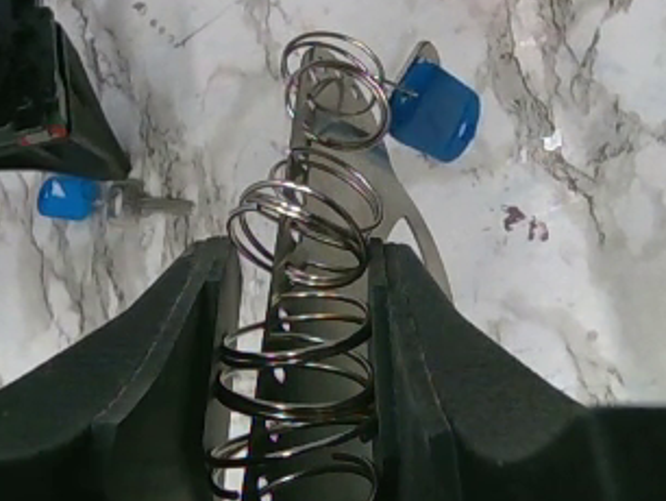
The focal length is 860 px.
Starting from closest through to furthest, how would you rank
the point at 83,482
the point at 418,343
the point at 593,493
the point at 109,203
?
the point at 593,493 → the point at 83,482 → the point at 418,343 → the point at 109,203

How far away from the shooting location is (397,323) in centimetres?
10.6

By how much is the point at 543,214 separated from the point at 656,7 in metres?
0.09

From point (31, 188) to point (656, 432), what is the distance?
46.6 centimetres

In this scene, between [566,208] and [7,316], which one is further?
[7,316]

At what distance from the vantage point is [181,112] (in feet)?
1.39

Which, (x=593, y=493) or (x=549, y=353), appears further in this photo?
(x=549, y=353)

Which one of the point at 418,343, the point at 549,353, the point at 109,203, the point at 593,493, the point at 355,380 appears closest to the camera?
the point at 593,493

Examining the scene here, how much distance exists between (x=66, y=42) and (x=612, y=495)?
0.37 meters

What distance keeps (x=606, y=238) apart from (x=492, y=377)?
251 mm

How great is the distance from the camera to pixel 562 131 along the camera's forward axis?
333mm

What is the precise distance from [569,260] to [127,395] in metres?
0.27

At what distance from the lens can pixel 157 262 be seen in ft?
1.37

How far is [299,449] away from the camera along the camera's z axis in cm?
13.3

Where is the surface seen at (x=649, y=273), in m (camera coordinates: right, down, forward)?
(0.116, 0.008, 0.314)

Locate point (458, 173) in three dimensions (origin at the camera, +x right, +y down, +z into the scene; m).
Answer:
(0.052, -0.032, 0.352)

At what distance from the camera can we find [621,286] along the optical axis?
1.044ft

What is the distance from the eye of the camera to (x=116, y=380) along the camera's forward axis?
8.8 cm

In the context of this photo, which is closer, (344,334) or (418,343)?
(418,343)

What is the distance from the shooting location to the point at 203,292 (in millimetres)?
118

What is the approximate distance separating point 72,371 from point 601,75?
0.28 metres

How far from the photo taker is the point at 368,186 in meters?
0.17

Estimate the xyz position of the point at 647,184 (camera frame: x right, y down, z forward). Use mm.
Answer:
(118, -25, 317)
